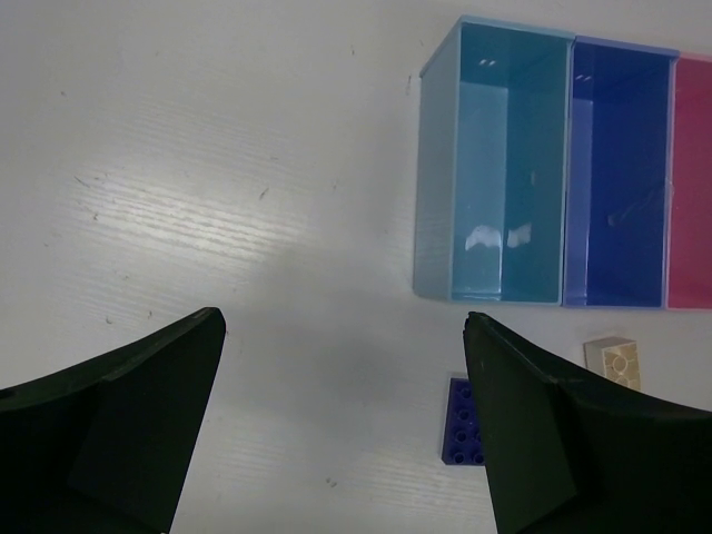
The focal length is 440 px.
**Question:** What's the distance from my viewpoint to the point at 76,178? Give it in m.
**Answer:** 0.279

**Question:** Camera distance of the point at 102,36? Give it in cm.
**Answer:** 28.1

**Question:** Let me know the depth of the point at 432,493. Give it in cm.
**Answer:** 32.7

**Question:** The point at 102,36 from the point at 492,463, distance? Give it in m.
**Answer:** 0.330

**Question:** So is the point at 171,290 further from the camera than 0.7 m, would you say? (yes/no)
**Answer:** no

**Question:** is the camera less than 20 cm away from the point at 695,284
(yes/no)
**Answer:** no

